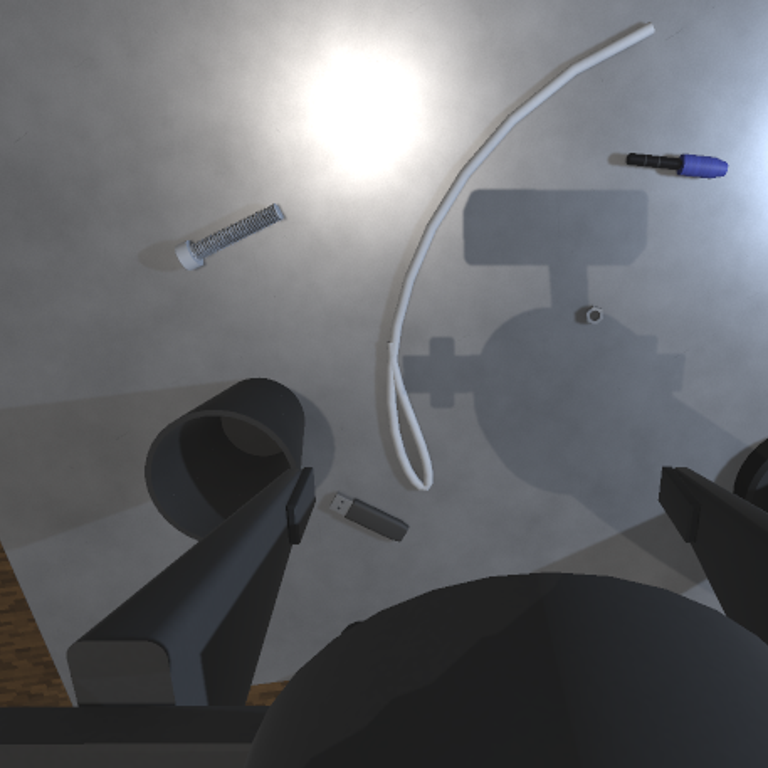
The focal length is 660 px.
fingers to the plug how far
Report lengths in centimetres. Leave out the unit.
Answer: 29.0
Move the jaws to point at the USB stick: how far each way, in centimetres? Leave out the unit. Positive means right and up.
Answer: (-5.8, -15.2)
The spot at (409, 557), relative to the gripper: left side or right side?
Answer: left
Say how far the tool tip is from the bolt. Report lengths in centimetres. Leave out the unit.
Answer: 28.0
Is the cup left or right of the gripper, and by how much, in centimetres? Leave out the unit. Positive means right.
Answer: -14.3
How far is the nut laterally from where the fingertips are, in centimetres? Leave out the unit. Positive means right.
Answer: +8.4
